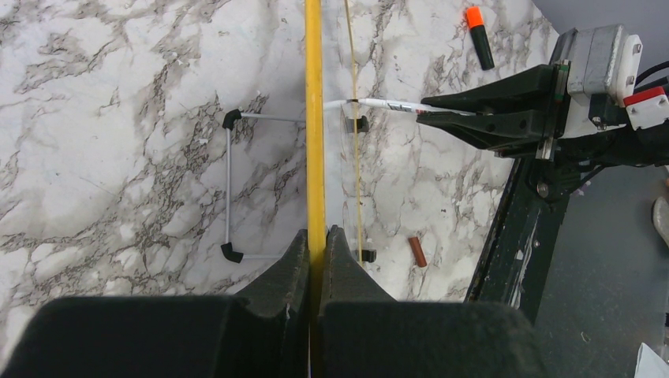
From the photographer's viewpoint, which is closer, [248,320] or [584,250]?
[248,320]

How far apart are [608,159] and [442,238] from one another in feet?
0.716

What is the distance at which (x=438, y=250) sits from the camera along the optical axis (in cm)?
47.2

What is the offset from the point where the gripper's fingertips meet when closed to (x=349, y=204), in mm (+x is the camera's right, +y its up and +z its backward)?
(22, 5, -268)

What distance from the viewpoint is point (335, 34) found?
17.56 inches

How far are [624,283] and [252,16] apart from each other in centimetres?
81.9

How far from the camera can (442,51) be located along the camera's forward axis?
1.761ft

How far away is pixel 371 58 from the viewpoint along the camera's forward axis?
18.49 inches

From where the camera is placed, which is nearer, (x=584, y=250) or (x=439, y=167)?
(x=439, y=167)

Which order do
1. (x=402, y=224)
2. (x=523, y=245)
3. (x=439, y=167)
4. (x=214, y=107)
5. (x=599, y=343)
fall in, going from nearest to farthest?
(x=214, y=107)
(x=402, y=224)
(x=439, y=167)
(x=523, y=245)
(x=599, y=343)

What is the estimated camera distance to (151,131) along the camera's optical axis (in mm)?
330

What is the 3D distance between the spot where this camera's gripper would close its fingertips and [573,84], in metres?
0.197

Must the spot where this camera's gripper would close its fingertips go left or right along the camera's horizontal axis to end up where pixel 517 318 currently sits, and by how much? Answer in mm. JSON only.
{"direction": "right", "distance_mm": 25}

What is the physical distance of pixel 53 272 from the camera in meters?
0.280

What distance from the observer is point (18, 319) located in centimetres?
26.7

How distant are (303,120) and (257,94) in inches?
2.35

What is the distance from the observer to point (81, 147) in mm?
302

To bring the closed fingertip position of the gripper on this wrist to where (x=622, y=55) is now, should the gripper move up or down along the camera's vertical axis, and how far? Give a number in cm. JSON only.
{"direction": "up", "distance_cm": 10.5}

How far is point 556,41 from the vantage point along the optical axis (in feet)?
2.300

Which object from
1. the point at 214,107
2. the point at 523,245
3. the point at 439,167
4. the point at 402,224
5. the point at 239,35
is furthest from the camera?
the point at 523,245

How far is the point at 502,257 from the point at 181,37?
1.718 ft

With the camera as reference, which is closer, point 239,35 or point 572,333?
point 239,35

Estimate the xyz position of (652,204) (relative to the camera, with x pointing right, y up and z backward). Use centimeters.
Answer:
(72.0, -2.6, -77.1)

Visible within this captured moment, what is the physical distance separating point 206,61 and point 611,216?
2.583ft

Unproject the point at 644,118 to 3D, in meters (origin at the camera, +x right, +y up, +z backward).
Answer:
(0.199, 0.048, -0.219)

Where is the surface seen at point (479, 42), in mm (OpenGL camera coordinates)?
(237, 252, -566)

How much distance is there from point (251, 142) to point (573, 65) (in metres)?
0.293
